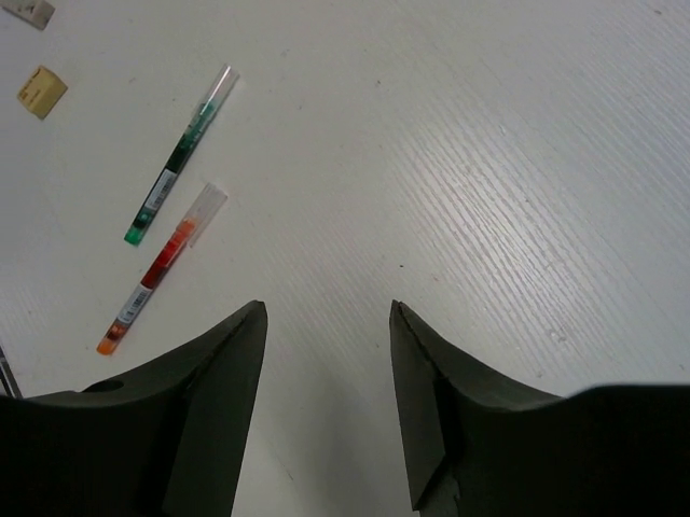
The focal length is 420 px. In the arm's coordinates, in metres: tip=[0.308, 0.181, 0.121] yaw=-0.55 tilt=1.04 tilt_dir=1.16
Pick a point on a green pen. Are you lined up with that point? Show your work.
Green pen: pixel (226, 80)
Spot straight below the gripper: (376, 316)
Offset right in the picture ≈ -0.105 m
Offset up in the picture ≈ 0.164 m
Picture right, in the arm's axes = (cos(yaw), sin(yaw)) = (cos(-0.55), sin(-0.55)) = (0.853, -0.523)
Picture up, in the arm's axes = (-sin(yaw), cos(yaw)) = (0.523, 0.853)
Move = offset right × picture right + offset up × picture up = -0.105 × (0.853, -0.523) + 0.164 × (0.523, 0.853) = (-0.004, 0.195) m
Target = tip + move = (0.308, 0.181) + (-0.004, 0.195) = (0.304, 0.376) m
Length of the move = √((-0.004)² + 0.195²) = 0.195 m
Lined up (within 0.02 m)? 0.195 ≥ 0.02, so no
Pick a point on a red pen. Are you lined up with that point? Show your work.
Red pen: pixel (211, 198)
Spot straight below the gripper: (376, 316)
Offset right in the picture ≈ -0.111 m
Offset up in the picture ≈ 0.078 m
Picture right, in the arm's axes = (cos(yaw), sin(yaw)) = (cos(-0.55), sin(-0.55)) = (0.853, -0.523)
Picture up, in the arm's axes = (-sin(yaw), cos(yaw)) = (0.523, 0.853)
Move = offset right × picture right + offset up × picture up = -0.111 × (0.853, -0.523) + 0.078 × (0.523, 0.853) = (-0.054, 0.125) m
Target = tip + move = (0.308, 0.181) + (-0.054, 0.125) = (0.254, 0.306) m
Length of the move = √((-0.054)² + 0.125²) = 0.136 m
Lined up (within 0.02 m)? 0.136 ≥ 0.02, so no
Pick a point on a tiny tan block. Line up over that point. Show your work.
Tiny tan block: pixel (41, 92)
Spot straight below the gripper: (376, 316)
Offset right in the picture ≈ -0.258 m
Offset up in the picture ≈ 0.169 m
Picture right, in the arm's axes = (cos(yaw), sin(yaw)) = (cos(-0.55), sin(-0.55)) = (0.853, -0.523)
Picture up, in the arm's axes = (-sin(yaw), cos(yaw)) = (0.523, 0.853)
Move = offset right × picture right + offset up × picture up = -0.258 × (0.853, -0.523) + 0.169 × (0.523, 0.853) = (-0.132, 0.279) m
Target = tip + move = (0.308, 0.181) + (-0.132, 0.279) = (0.176, 0.460) m
Length of the move = √((-0.132)² + 0.279²) = 0.309 m
Lined up to begin with (within 0.02 m)? 0.309 ≥ 0.02, so no
